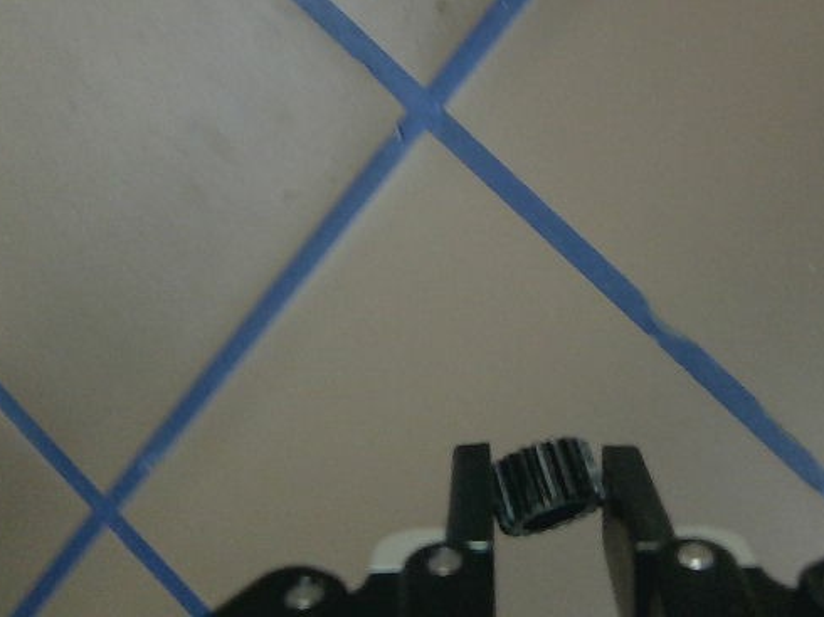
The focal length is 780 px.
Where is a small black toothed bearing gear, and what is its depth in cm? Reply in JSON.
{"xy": [549, 490], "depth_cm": 13.7}
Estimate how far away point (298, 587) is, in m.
0.106
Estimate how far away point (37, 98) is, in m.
0.340
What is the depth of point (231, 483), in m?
0.337
